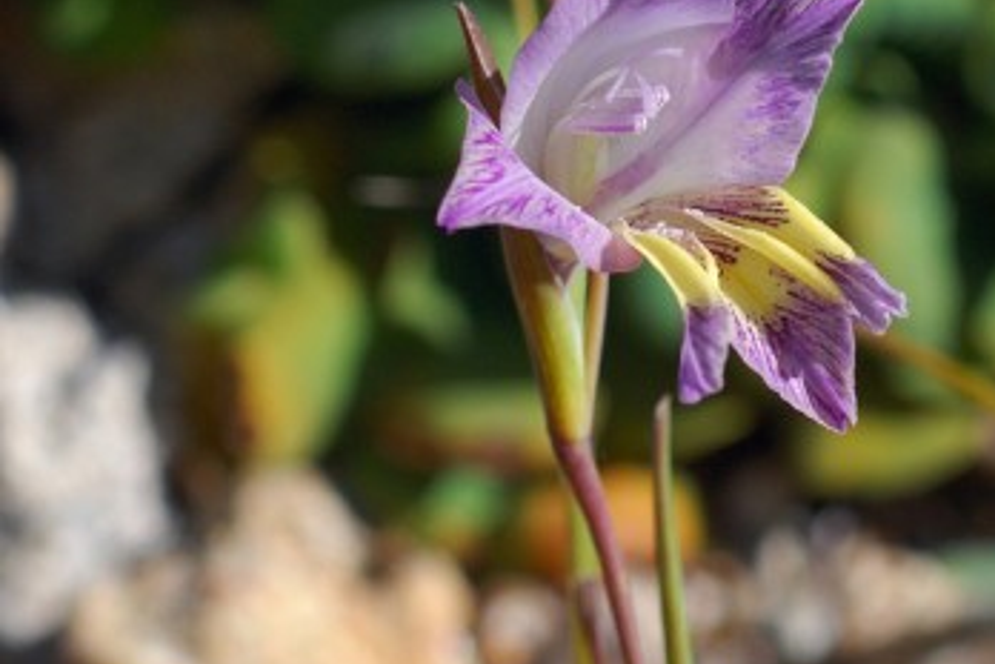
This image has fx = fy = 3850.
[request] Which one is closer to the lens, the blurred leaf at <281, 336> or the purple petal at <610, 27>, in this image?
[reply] the purple petal
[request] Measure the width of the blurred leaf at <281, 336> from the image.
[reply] 2.9cm
